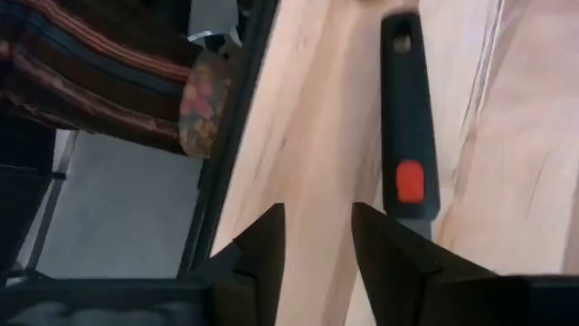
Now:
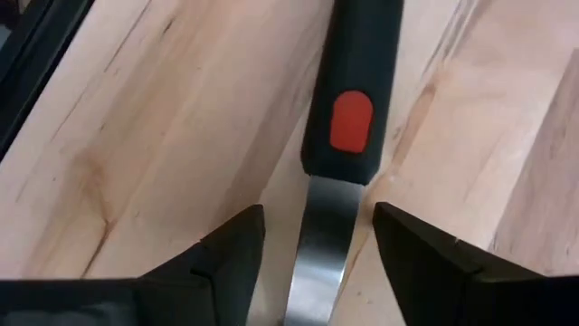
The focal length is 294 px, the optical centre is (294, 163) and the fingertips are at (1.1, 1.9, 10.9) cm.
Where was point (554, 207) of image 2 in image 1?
out of view
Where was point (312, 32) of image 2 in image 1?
[371, 122]
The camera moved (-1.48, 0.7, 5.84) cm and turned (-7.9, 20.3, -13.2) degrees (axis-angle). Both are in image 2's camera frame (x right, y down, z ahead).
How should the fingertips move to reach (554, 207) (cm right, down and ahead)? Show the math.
Same point in image 1: out of view, so can't triangulate
Estimated depth: about 11.2 cm
Right of the camera = (x - centre x) * depth / focal length = (554 - 294) * 11.2 / 294 = 9.9 cm
Down from the camera = (y - centre y) * depth / focal length = (207 - 163) * 11.2 / 294 = 1.7 cm
From the fingertips = (right, down, depth) - fingertips = (9.9, 1.7, 11.2) - (1.1, 1.9, 10.9) = (8.8, -0.2, 0.3) cm
Would closing now pinch that exact spot? no
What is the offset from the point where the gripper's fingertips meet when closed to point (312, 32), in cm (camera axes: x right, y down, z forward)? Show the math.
Same point in image 1: (371, 122)
Lens distortion: small
Corrected for the turn = (371, 122) rotated by (7.9, -20.3, 13.2) degrees = (278, 88)
Shift in y = 88 - 32 = 56 px
Pixels from centre = 88 - 163 = -75 px
Depth = (focal length * move down - pixels from centre * move ahead) / shift = (294 * 0.7 - (-75) * 5.84) / 56 = (205.8 - (-438)) / 56 = 643.8 / 56 = 11.5 cm
Right of the camera = (x - centre x) * depth / focal length = (312 - 294) * 11.5 / 294 = 0.7 cm
Down from the camera = (y - centre y) * depth / focal length = (32 - 163) * 11.5 / 294 = -5.1 cm
From the fingertips = (right, down, depth) - fingertips = (0.7, -5.1, 11.5) - (1.1, 1.9, 10.9) = (-0.4, -7.0, 0.6) cm
Would closing now pinch that exact spot? no
